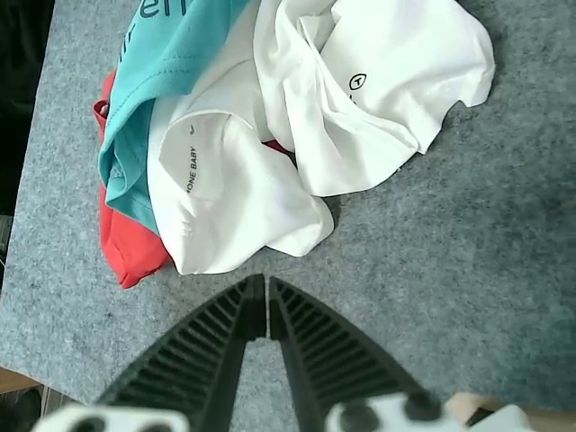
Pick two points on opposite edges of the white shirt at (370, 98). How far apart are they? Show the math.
Actual span ≈ 12.0 cm
Edge pixels: (264, 98), (486, 98)
Span in pixels = 486 - 264 = 222 px
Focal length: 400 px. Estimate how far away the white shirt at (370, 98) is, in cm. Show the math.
Distance = focal length * actual span / span in pixels = 400 * 12.0 / 222 = 21.6 cm
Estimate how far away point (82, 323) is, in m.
0.349
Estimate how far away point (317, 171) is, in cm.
23.6
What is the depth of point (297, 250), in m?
0.248
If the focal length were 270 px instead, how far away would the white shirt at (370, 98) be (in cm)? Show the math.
Distance = focal length * actual span / span in pixels = 270 * 12.0 / 222 = 14.6 cm
